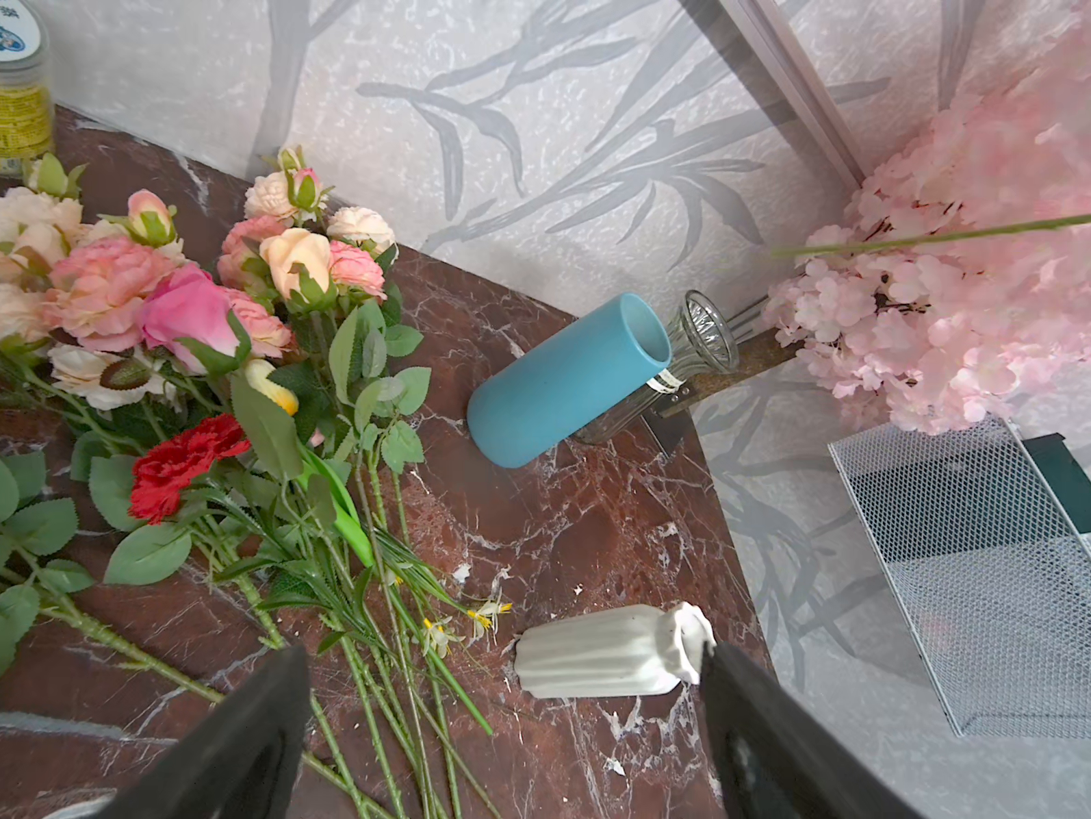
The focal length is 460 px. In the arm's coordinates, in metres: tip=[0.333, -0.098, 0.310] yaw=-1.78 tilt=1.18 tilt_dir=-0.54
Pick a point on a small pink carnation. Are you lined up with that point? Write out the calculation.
Small pink carnation: at (105, 281)
Spot straight below the gripper: (218, 718)
Offset right in the picture ≈ -0.137 m
Offset up in the picture ≈ 0.192 m
Picture right, in the arm's axes = (cos(yaw), sin(yaw)) = (cos(-1.78), sin(-1.78)) = (-0.208, -0.978)
Picture up, in the arm's axes = (-sin(yaw), cos(yaw)) = (0.978, -0.208)
Move = offset right × picture right + offset up × picture up = -0.137 × (-0.208, -0.978) + 0.192 × (0.978, -0.208) = (0.216, 0.094) m
Target = tip + move = (0.333, -0.098) + (0.216, 0.094) = (0.549, -0.004) m
Length of the move = √(0.216² + 0.094²) = 0.236 m
Lined up (within 0.02 m)? 0.236 ≥ 0.02, so no
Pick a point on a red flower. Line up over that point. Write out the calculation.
Red flower: at (214, 440)
Spot straight below the gripper: (218, 718)
Offset right in the picture ≈ -0.059 m
Offset up in the picture ≈ 0.122 m
Picture right, in the arm's axes = (cos(yaw), sin(yaw)) = (cos(-1.78), sin(-1.78)) = (-0.208, -0.978)
Picture up, in the arm's axes = (-sin(yaw), cos(yaw)) = (0.978, -0.208)
Move = offset right × picture right + offset up × picture up = -0.059 × (-0.208, -0.978) + 0.122 × (0.978, -0.208) = (0.132, 0.032) m
Target = tip + move = (0.333, -0.098) + (0.132, 0.032) = (0.465, -0.066) m
Length of the move = √(0.132² + 0.032²) = 0.136 m
Already lined up (within 0.02 m)? 0.136 ≥ 0.02, so no
